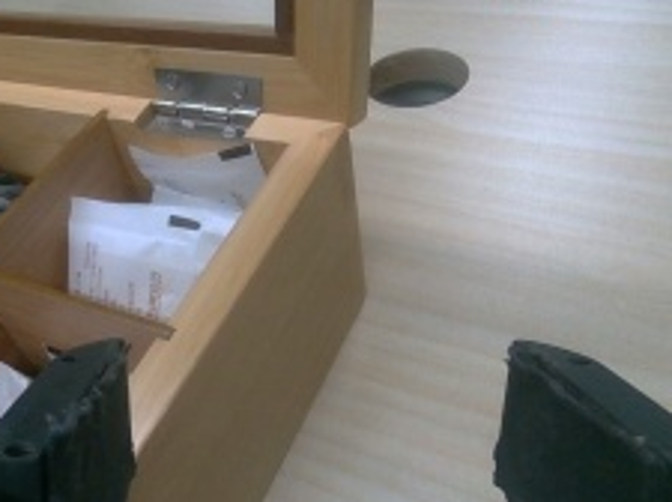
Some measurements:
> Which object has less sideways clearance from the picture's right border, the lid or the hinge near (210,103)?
The hinge
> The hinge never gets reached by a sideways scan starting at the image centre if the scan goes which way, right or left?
Right
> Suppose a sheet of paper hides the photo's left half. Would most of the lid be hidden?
Yes
